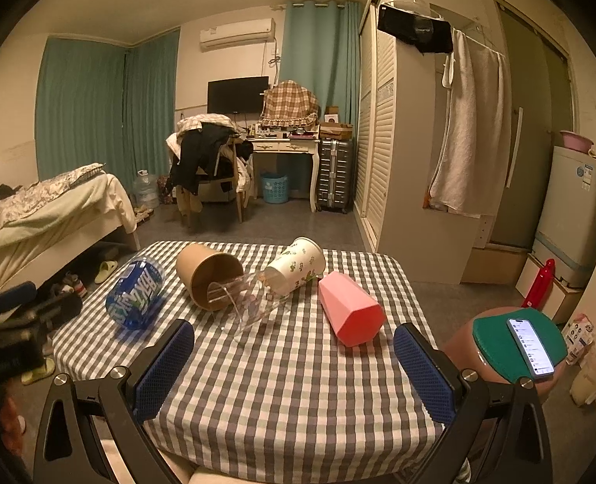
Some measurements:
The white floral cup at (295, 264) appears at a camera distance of 14.1 inches.
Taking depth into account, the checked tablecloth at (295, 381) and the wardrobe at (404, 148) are 43.4 inches apart.
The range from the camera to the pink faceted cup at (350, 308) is 10.2 inches.
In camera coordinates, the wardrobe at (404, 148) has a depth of 39.5 inches.
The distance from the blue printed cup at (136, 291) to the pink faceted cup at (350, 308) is 11.0 inches.
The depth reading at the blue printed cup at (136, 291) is 10.6 inches.
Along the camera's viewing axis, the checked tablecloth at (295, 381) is 9.1 inches out.
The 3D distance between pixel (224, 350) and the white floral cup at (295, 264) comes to 6.4 inches.
